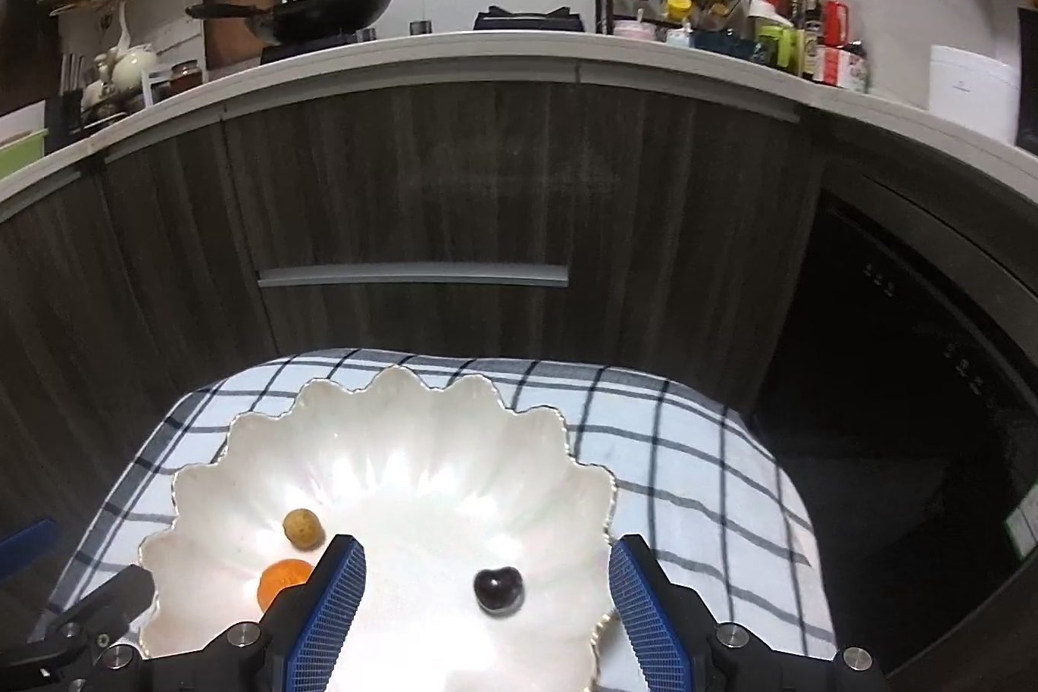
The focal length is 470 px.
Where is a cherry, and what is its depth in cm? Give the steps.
Pixel: (498, 590)
Edges: (475, 595), (524, 589)
Span in the image = √((524 − 475)² + (595 − 589)²) = 49 px
Real span ≈ 2.8 cm
Depth = focal length × real span ÷ span in the image = 470 × 2.8 ÷ 49 = 26.9 cm
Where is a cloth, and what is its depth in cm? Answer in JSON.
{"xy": [693, 468], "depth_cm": 33.9}
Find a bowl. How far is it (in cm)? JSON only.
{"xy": [404, 424], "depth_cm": 34.0}
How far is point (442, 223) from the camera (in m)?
0.71
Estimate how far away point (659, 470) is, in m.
0.34
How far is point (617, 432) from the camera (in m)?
0.38
